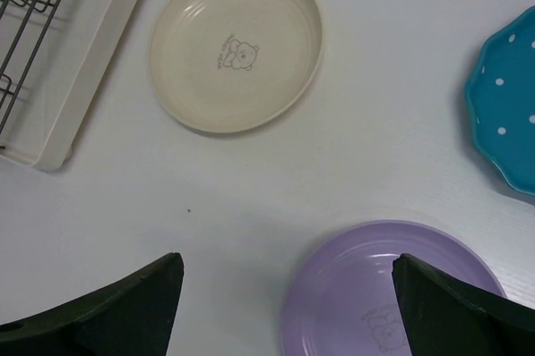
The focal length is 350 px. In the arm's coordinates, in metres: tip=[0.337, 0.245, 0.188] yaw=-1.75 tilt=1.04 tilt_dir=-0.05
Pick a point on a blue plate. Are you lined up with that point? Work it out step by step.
Blue plate: at (521, 84)
Going straight down, the gripper lands at: (330, 266)
Offset right in the picture ≈ 0.182 m
Offset up in the picture ≈ 0.167 m
Picture right, in the arm's axes = (cos(yaw), sin(yaw)) = (cos(-1.75), sin(-1.75)) = (-0.178, -0.984)
Picture up, in the arm's axes = (-sin(yaw), cos(yaw)) = (0.984, -0.178)
Move = offset right × picture right + offset up × picture up = 0.182 × (-0.178, -0.984) + 0.167 × (0.984, -0.178) = (0.132, -0.209) m
Goal = tip + move = (0.337, 0.245) + (0.132, -0.209) = (0.469, 0.036) m
Length of the move = √(0.132² + (-0.209)²) = 0.247 m
Lined up (within 0.02 m)? 0.247 ≥ 0.02, so no
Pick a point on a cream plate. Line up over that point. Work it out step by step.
Cream plate: at (236, 54)
Going straight down, the gripper lands at: (330, 266)
Offset right in the picture ≈ -0.100 m
Offset up in the picture ≈ 0.236 m
Picture right, in the arm's axes = (cos(yaw), sin(yaw)) = (cos(-1.75), sin(-1.75)) = (-0.178, -0.984)
Picture up, in the arm's axes = (-sin(yaw), cos(yaw)) = (0.984, -0.178)
Move = offset right × picture right + offset up × picture up = -0.100 × (-0.178, -0.984) + 0.236 × (0.984, -0.178) = (0.250, 0.056) m
Goal = tip + move = (0.337, 0.245) + (0.250, 0.056) = (0.587, 0.301) m
Length of the move = √(0.250² + 0.056²) = 0.256 m
Lined up already (within 0.02 m)? 0.256 ≥ 0.02, so no
